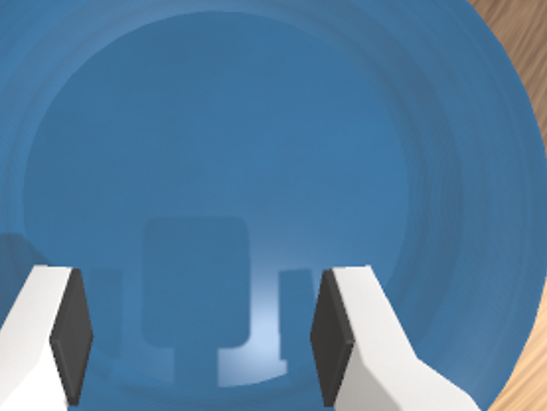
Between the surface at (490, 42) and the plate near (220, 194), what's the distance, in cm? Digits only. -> 12.9
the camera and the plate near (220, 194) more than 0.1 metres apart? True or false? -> true
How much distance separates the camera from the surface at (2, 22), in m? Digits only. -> 0.179
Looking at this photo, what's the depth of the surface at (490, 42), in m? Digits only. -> 0.187
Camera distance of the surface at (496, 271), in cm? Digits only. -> 17.3
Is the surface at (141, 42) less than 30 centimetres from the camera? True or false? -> true
